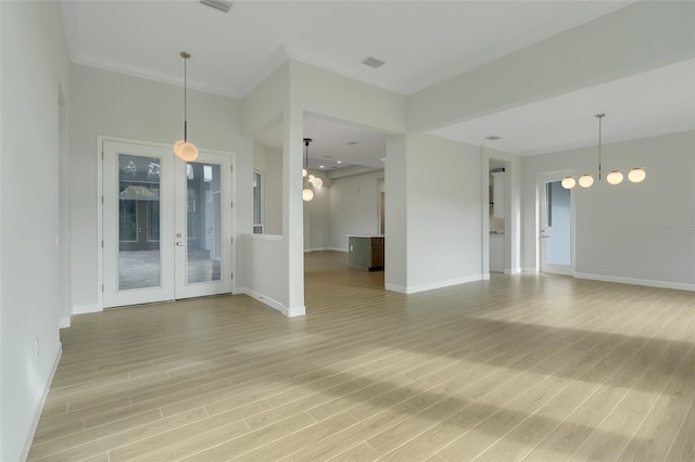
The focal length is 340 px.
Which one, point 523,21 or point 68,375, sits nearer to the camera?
point 68,375

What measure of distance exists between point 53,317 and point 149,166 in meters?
2.73

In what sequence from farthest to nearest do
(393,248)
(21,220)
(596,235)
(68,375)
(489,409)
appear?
(596,235), (393,248), (68,375), (489,409), (21,220)

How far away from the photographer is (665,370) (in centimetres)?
284

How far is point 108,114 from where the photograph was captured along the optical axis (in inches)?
185

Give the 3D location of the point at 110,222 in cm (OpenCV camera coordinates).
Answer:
(-332, -11, 473)

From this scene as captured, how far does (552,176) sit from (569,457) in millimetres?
7987

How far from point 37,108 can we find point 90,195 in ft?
8.81

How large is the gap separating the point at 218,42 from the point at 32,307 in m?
3.50

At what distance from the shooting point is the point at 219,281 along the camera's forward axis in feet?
18.7

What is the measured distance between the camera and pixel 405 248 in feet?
19.5

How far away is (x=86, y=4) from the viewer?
3.49 meters

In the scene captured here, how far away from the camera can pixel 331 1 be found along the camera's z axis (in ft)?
11.2

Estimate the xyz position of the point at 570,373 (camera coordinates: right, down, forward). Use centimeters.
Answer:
(183, 117, 278)

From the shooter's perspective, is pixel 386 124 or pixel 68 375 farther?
pixel 386 124

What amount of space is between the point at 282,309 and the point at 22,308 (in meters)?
2.93

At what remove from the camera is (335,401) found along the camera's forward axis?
234 centimetres

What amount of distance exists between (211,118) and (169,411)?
458 centimetres

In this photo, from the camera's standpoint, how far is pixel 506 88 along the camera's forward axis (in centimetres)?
432

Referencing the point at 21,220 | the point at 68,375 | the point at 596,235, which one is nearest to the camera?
the point at 21,220

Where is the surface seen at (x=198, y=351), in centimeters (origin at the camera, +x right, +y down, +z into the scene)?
(-143, 116, 324)

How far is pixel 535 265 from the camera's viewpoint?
8.49 m
